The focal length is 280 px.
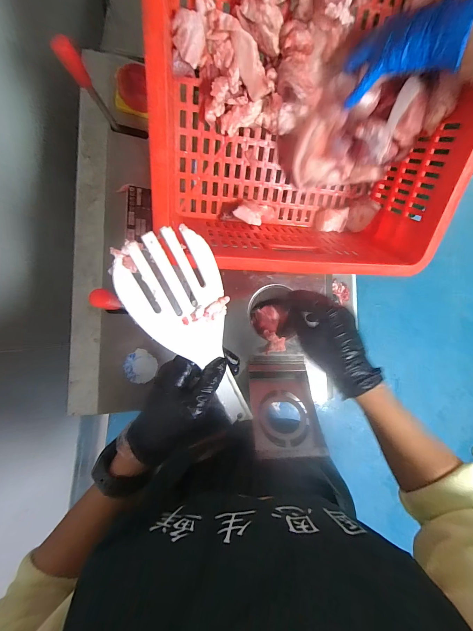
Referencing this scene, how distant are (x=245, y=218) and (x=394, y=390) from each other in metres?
1.325

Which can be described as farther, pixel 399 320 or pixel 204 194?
pixel 399 320

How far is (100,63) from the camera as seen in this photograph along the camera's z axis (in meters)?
0.508

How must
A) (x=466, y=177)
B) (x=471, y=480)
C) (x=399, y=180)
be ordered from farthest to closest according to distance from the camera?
(x=399, y=180)
(x=466, y=177)
(x=471, y=480)

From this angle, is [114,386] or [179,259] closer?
[179,259]

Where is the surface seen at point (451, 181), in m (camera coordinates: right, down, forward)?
(0.295, -0.184, 0.370)

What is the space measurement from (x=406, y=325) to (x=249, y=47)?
135.4 cm

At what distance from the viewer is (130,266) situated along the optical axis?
23.1cm

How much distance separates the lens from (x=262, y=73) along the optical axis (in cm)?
37.6

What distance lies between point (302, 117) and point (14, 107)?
0.568 meters

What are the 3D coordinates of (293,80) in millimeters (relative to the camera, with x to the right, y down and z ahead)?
(76, -311, 367)

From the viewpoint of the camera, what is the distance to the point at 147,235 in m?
0.235

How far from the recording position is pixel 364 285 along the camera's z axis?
4.365 ft

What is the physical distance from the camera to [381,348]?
4.473 ft

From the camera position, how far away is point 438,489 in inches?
11.20

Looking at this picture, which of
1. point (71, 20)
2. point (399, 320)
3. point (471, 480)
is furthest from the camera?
point (399, 320)

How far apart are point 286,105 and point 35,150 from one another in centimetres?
56.1

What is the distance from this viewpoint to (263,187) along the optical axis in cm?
48.4

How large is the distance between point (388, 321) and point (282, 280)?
41.44 inches

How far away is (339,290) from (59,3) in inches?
45.32

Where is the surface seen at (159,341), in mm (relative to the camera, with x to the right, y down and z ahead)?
(-71, 24, 261)

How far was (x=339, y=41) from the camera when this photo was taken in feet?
1.196

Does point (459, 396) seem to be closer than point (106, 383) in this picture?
No
